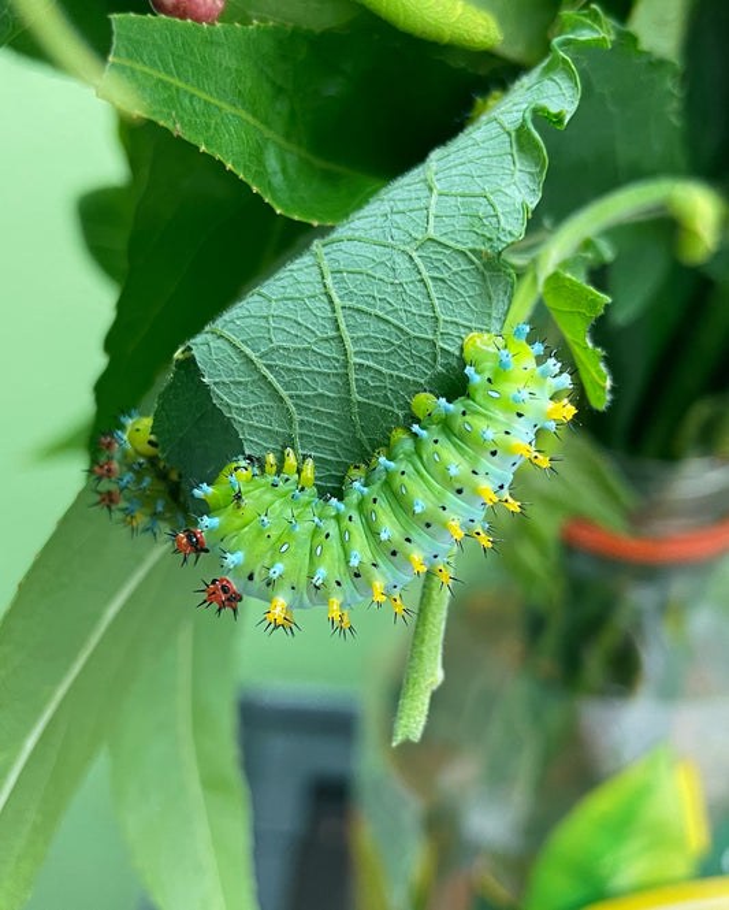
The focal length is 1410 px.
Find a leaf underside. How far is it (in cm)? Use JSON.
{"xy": [386, 290], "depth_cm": 16.0}
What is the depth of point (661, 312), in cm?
25.3
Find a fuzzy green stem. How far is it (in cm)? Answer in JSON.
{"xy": [616, 212], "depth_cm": 20.3}
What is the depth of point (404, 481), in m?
0.168
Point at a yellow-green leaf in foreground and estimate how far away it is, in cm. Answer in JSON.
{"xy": [576, 327], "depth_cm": 16.8}
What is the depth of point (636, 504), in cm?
27.3
